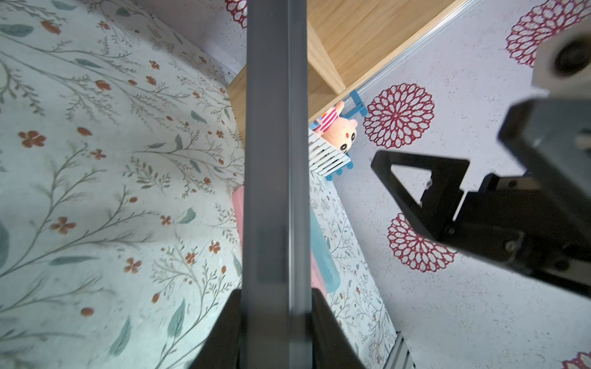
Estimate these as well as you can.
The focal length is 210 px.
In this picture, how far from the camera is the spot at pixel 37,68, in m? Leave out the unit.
0.204
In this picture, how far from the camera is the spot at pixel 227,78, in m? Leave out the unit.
0.488
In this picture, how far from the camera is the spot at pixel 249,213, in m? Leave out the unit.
0.078
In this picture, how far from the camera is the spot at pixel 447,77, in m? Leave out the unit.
0.623
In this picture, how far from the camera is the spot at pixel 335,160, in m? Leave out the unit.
0.592
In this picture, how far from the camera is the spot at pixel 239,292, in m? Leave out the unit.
0.080
